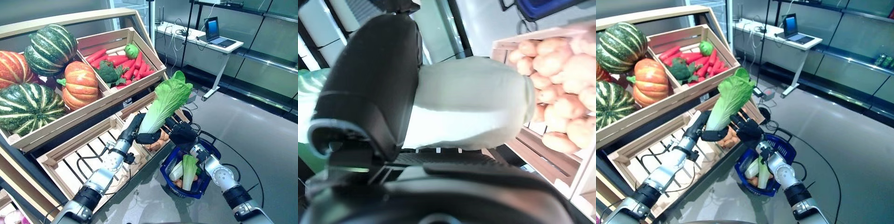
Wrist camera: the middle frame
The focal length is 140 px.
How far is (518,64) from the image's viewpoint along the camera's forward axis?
55.6 cm

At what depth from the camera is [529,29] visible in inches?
22.27

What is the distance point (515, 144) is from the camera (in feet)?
1.767
